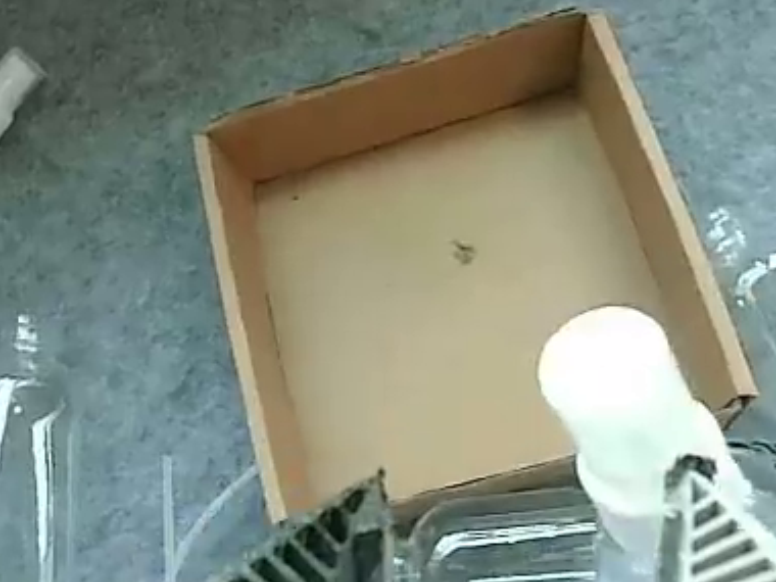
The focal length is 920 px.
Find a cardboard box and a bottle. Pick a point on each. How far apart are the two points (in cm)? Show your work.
Cardboard box: at (417, 213), depth ≈ 35.7 cm
Bottle: at (23, 509), depth ≈ 34.1 cm
Difference across the image ≈ 18.3 cm
Depth difference = 35.7 - 34.1 = 1.6 cm
Straight-line distance = √(difference across the image² + depth difference²) = √(18.3² + 1.6²) = 18.4 cm
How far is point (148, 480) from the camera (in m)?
0.338
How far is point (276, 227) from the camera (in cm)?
36.4
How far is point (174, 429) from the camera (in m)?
0.343
